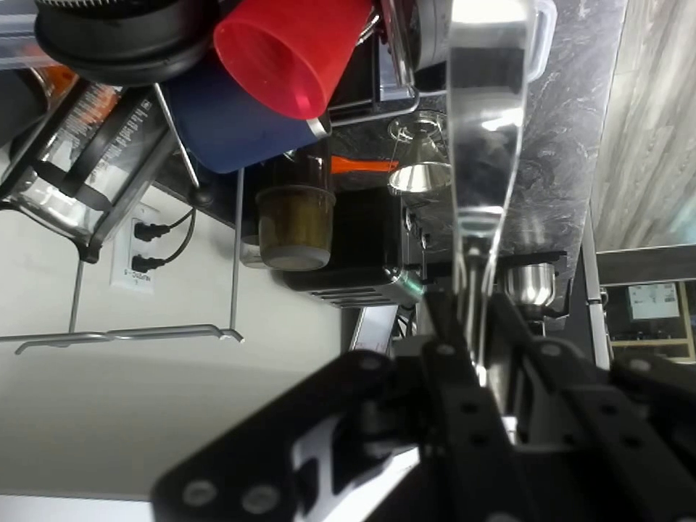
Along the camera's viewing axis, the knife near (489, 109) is 138mm out.
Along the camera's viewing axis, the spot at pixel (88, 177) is 395mm out.
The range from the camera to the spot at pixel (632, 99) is 2363mm.
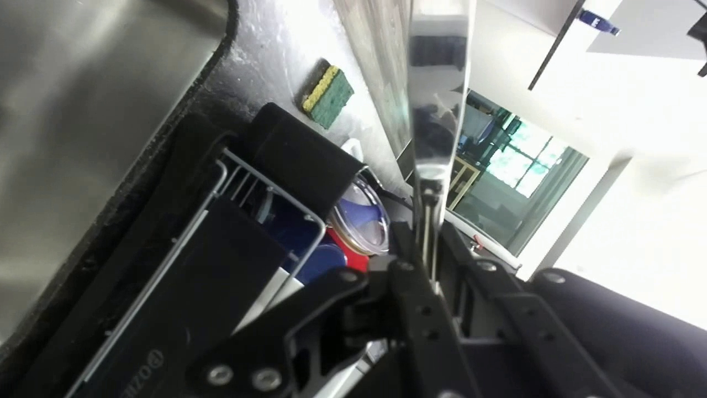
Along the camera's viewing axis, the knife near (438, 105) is 144mm out.
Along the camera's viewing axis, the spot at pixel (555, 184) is 5426mm out.
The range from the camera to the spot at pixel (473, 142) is 6072mm.
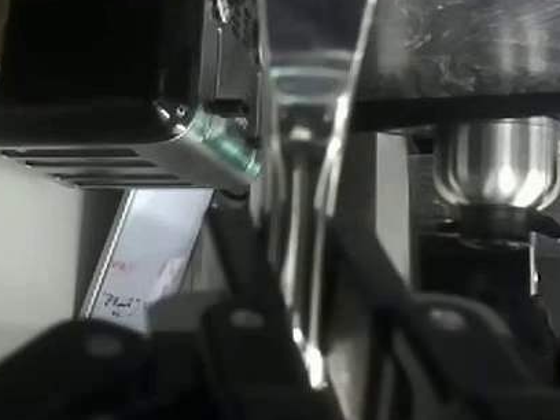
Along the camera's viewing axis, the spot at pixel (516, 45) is 1152mm out.
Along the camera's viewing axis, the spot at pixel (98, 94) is 794mm out.
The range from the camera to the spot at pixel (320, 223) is 159mm.
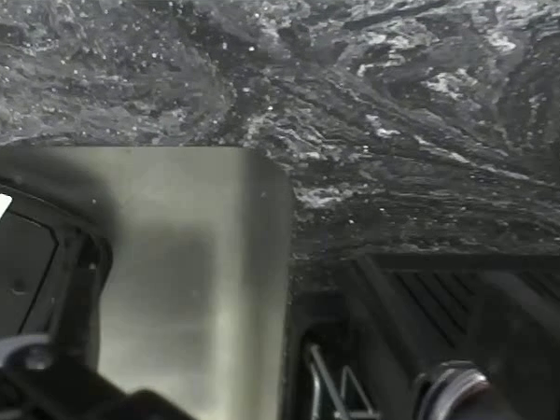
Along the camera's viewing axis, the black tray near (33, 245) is 547mm out.
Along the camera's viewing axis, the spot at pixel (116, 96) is 383mm out.
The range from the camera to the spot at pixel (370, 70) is 412mm.
